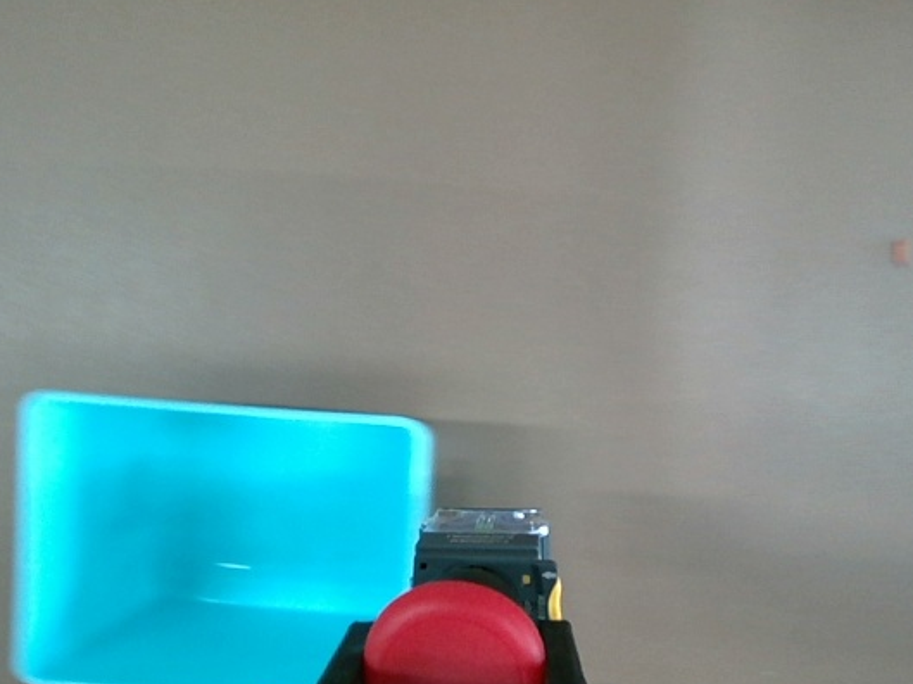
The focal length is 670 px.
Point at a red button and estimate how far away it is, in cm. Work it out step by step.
Pixel: (453, 657)
Opposite edges: (365, 672), (542, 672)
Span in pixels = 542 − 365 = 177 px
True span ≈ 3.6 cm
Depth = focal length × true span ÷ span in pixels = 670 × 3.6 ÷ 177 = 13.6 cm
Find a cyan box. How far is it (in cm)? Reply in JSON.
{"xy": [207, 544], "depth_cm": 30.6}
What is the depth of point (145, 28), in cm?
29.4
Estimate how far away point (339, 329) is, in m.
0.300
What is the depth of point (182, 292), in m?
0.301
